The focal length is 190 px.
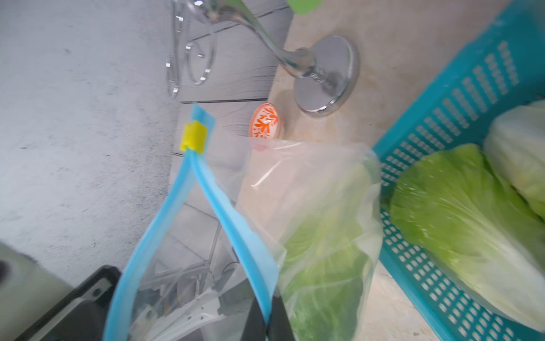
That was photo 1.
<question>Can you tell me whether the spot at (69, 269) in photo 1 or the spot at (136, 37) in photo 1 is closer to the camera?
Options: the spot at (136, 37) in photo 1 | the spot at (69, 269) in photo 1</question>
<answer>the spot at (136, 37) in photo 1</answer>
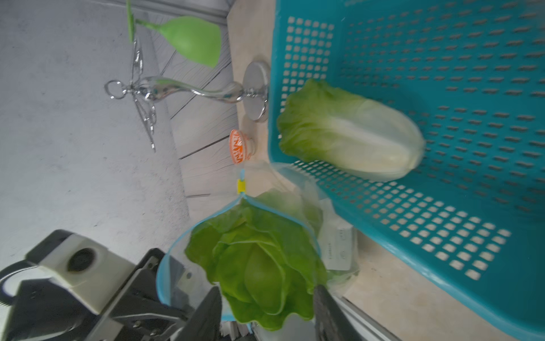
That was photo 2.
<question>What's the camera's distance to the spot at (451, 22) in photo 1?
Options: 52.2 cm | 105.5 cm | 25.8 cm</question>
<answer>25.8 cm</answer>
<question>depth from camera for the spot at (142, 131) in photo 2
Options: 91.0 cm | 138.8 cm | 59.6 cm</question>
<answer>59.6 cm</answer>
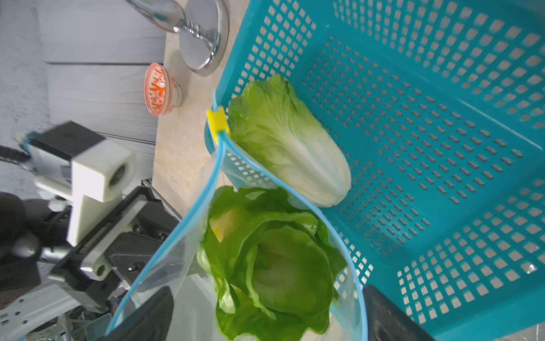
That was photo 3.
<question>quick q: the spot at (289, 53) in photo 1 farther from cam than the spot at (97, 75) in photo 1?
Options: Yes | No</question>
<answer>No</answer>
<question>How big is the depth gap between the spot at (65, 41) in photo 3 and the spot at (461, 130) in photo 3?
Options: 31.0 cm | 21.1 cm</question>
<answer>21.1 cm</answer>
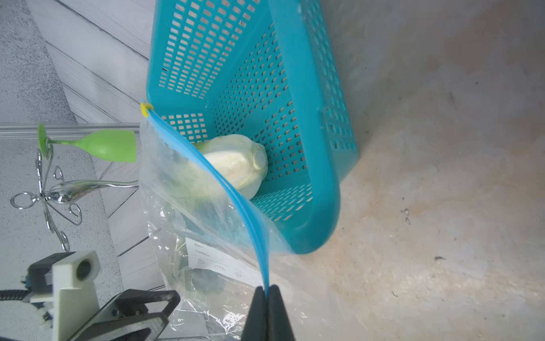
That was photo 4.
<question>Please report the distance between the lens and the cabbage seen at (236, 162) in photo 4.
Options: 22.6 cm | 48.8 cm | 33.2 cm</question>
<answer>22.6 cm</answer>
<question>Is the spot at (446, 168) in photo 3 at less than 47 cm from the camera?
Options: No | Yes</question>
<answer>Yes</answer>
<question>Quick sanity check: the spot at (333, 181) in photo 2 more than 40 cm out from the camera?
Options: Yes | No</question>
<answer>No</answer>
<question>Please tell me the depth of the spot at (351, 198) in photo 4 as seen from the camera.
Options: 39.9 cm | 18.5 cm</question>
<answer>18.5 cm</answer>
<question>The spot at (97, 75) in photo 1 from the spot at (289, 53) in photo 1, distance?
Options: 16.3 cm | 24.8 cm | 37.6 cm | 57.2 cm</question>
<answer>37.6 cm</answer>
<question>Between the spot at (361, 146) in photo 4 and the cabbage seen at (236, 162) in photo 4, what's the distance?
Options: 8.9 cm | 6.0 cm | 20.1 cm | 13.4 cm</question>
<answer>13.4 cm</answer>
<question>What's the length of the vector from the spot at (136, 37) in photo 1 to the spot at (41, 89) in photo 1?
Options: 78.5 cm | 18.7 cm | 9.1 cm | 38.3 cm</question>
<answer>18.7 cm</answer>
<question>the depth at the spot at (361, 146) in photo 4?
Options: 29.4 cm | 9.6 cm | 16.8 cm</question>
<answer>16.8 cm</answer>
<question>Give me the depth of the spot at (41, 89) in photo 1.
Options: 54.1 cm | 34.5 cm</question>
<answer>34.5 cm</answer>
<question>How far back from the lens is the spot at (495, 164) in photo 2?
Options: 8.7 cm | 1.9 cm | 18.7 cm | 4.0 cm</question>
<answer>18.7 cm</answer>
